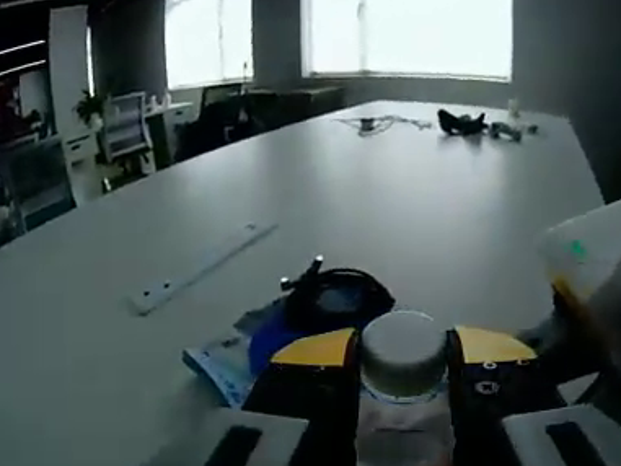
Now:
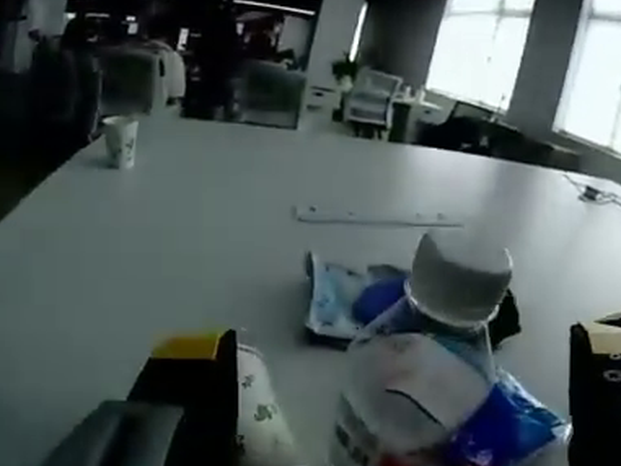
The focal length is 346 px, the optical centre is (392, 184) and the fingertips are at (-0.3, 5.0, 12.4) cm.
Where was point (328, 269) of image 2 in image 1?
[208, 354]
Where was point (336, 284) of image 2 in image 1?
[225, 362]
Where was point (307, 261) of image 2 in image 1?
[186, 359]
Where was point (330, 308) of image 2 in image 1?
[239, 389]
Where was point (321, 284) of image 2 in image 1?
[216, 373]
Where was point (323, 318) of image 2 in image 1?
[243, 404]
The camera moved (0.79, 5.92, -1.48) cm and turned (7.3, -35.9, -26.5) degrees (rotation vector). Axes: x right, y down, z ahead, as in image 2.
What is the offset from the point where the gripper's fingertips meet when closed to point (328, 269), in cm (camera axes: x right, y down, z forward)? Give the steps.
Same point in image 1: (208, 354)
Lens distortion: large, but it has little effect on this depth
With the camera's turn undone = (208, 354) rotated by (-7.3, 35.9, 26.5) degrees = (372, 333)
Disparity in y = 333 - 269 = 64 px
Pixels from centre = 333 - 184 = 149 px
Depth = (focal length * move down - pixels from centre * move ahead) / disparity = (346 * 5.92 - 149 * (-1.48)) / 64 = (2048.32 - (-220.52)) / 64 = 2268.84 / 64 = 35.5 cm
Right of the camera: about -6.8 cm
Down from the camera: about 9.0 cm
From the fingertips = (right, down, depth) - fingertips = (-6.8, 9.0, 35.5) - (-0.3, 5.0, 12.4) = (-6.5, 4.0, 23.1) cm
If I closed now, would that point be between the fingertips? no
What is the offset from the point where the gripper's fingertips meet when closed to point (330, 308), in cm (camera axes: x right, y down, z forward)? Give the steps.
Same point in image 1: (239, 389)
Lens distortion: too large to triangulate
Depth: about 29.4 cm
Right of the camera: about -5.7 cm
Down from the camera: about 11.2 cm
From the fingertips = (right, down, depth) - fingertips = (-5.7, 11.2, 29.4) - (-0.3, 5.0, 12.4) = (-5.4, 6.2, 17.0) cm
If I closed now, would that point be between the fingertips? no
